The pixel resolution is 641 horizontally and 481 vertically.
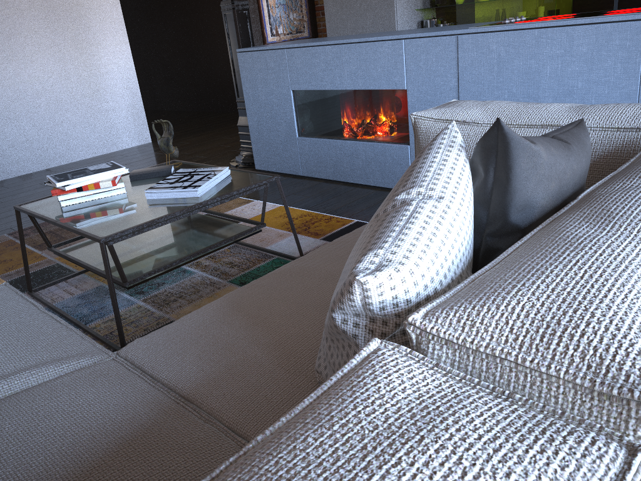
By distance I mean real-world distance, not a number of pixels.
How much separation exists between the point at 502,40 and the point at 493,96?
249 millimetres

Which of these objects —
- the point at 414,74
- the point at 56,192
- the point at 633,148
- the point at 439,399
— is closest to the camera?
the point at 439,399

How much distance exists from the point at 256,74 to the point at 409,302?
3279 millimetres

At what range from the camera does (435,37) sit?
269 centimetres

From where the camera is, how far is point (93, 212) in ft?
6.60

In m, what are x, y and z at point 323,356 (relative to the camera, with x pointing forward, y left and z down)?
(0.89, -0.01, 0.18)

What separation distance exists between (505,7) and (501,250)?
482 cm

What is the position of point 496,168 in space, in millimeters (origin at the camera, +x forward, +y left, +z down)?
(886, -281, -120)

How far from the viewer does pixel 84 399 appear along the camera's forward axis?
969mm

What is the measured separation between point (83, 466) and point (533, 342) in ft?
2.11

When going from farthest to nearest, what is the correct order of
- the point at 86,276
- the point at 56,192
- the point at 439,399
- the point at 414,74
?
the point at 414,74, the point at 86,276, the point at 56,192, the point at 439,399

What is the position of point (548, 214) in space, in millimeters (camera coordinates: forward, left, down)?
(938, -385, -50)

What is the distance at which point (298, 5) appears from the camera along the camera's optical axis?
6.71 m

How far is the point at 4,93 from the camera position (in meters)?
4.66

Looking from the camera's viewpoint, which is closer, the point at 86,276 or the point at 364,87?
the point at 86,276

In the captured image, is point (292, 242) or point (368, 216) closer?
point (292, 242)

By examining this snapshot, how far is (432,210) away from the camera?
2.50ft

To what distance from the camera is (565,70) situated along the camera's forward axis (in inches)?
91.7

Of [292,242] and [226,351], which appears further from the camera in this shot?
[292,242]

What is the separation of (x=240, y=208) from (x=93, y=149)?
2776mm

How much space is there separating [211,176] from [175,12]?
19.2ft

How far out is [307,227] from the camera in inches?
109

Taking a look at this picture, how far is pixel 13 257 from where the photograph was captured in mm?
2852
